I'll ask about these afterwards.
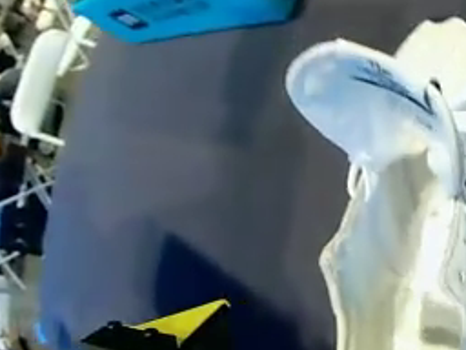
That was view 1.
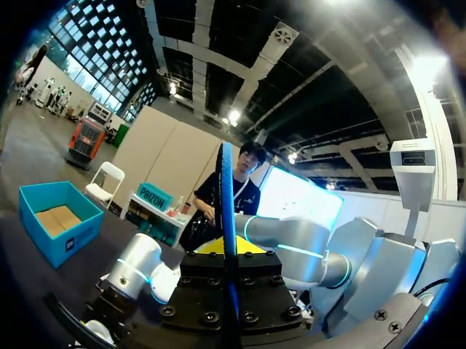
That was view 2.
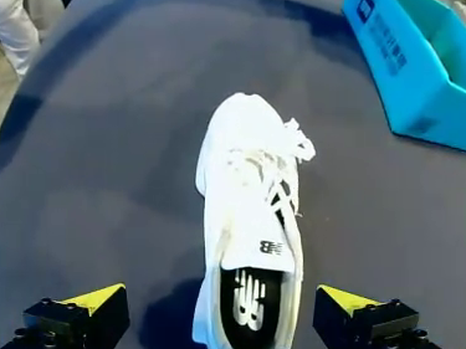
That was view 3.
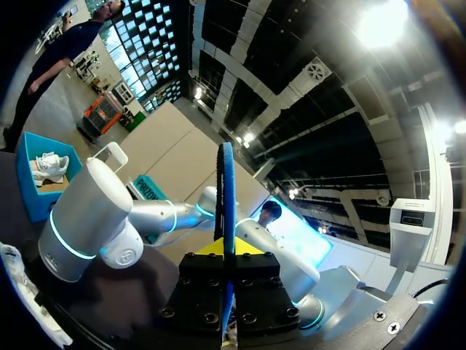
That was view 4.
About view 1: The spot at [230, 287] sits 37.0 centimetres from the camera.
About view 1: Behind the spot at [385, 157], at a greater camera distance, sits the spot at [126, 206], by 36.5 centimetres.
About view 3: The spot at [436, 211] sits 31.9 centimetres from the camera.
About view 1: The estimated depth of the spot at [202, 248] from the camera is 40.7 centimetres.
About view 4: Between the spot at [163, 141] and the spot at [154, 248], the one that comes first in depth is the spot at [154, 248].
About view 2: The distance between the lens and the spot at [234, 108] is 529.4 centimetres.
